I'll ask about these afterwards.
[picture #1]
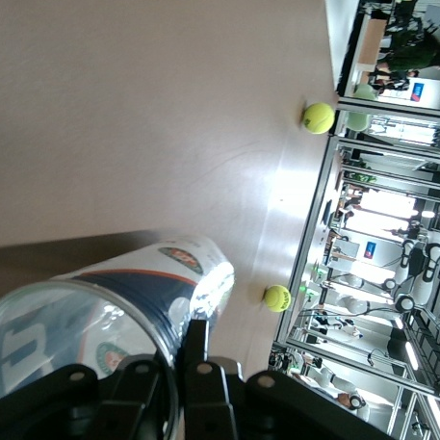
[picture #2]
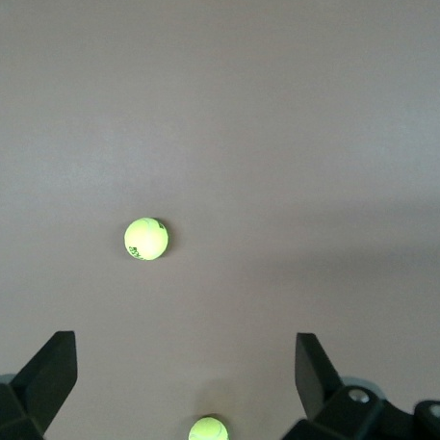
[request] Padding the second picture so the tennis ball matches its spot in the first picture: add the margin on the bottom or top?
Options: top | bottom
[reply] bottom
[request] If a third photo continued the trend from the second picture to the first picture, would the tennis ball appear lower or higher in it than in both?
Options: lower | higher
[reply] higher
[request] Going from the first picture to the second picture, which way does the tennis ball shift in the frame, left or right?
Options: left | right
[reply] left
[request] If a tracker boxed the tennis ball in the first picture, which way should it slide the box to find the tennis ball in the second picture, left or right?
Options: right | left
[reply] left
